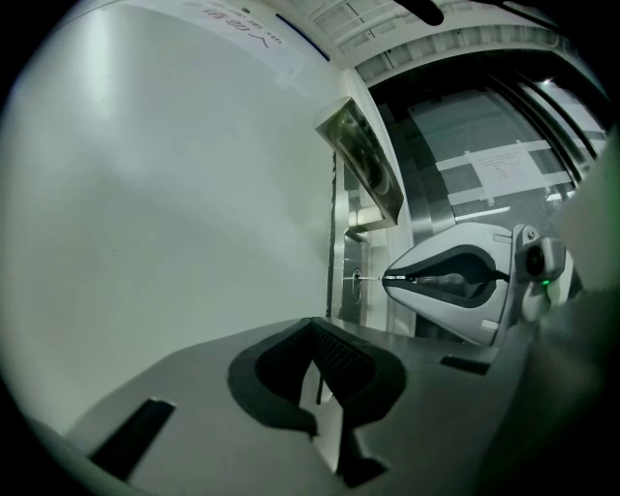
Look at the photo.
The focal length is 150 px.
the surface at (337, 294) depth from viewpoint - 132 mm
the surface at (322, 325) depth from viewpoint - 96 mm
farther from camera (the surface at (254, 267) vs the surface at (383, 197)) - the surface at (383, 197)
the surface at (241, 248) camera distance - 82 mm
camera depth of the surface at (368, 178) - 91 mm
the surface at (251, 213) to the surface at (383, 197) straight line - 100 mm
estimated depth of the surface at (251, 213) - 89 mm
